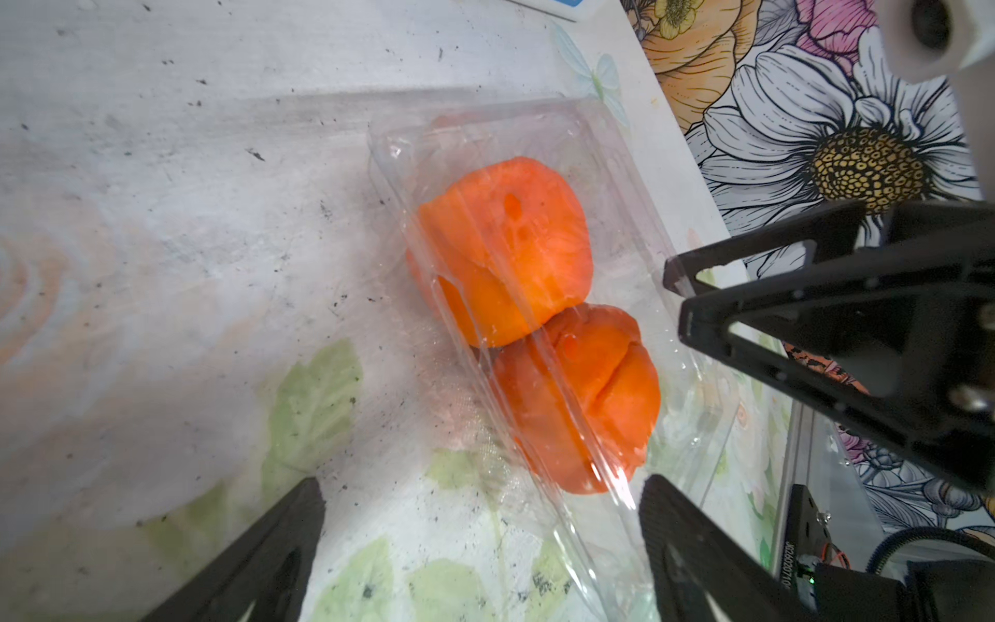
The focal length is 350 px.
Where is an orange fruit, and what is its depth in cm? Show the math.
Location: (506, 225)
Endpoints: (481, 169), (540, 326)
Size in pixels = sqrt((540 - 481)^2 + (326 - 169)^2) = 168 px
Physical size: about 6.4 cm
Depth = focal length * physical size / size in pixels = 350 * 6.4 / 168 = 13.3 cm
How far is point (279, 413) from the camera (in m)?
0.121
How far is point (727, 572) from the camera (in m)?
0.064
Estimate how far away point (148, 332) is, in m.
0.107
